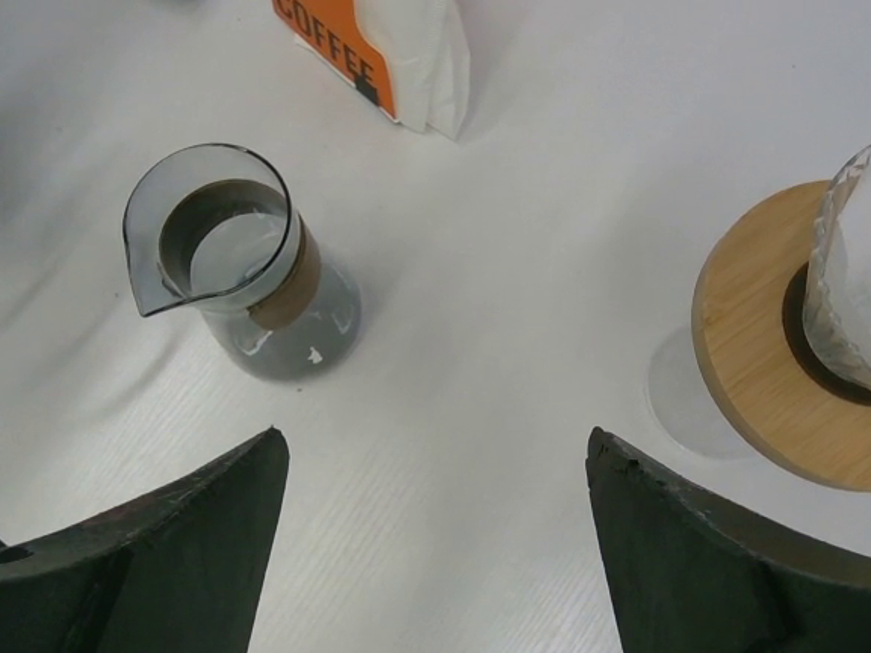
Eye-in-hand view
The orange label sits 34.8 cm from the gripper's fingertips.
